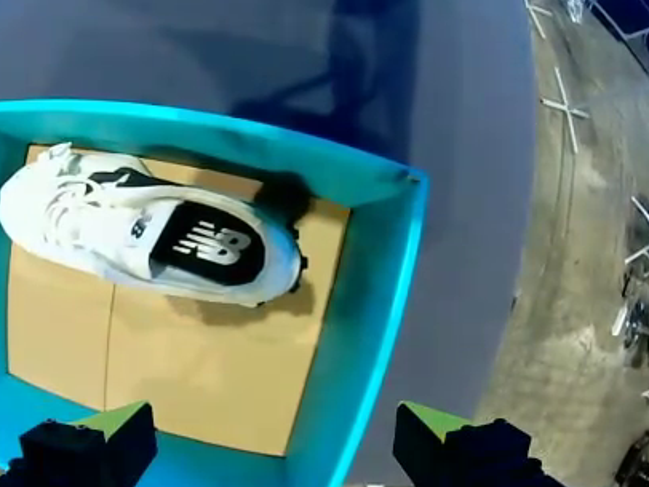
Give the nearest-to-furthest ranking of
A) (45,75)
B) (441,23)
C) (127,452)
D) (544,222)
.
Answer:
(127,452) < (45,75) < (441,23) < (544,222)

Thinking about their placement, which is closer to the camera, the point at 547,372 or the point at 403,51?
the point at 403,51

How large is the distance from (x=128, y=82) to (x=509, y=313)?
0.513 m

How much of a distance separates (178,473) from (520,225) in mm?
472

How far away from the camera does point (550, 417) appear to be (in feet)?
4.772

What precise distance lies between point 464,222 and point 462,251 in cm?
3.2

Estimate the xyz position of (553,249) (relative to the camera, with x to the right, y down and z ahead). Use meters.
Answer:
(1.121, -0.002, 1.369)

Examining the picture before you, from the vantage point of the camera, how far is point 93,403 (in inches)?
10.82

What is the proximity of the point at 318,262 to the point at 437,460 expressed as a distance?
0.836ft

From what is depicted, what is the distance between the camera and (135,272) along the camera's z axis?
0.609 ft

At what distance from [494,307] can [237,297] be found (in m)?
0.316

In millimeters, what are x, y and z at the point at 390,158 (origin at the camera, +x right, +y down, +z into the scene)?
(70, -88, 339)

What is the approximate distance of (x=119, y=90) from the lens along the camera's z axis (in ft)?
0.916

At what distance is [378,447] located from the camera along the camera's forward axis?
348mm

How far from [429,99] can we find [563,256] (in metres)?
1.517

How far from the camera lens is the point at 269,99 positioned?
1.023 feet

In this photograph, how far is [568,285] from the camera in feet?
4.617

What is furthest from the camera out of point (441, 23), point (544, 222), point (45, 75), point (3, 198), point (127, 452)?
point (544, 222)

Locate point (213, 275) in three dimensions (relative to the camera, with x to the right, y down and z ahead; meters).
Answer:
(-0.088, 0.025, 0.258)

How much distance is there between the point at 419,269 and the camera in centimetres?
34.8

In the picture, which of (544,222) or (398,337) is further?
(544,222)

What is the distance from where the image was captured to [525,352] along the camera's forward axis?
135.9cm
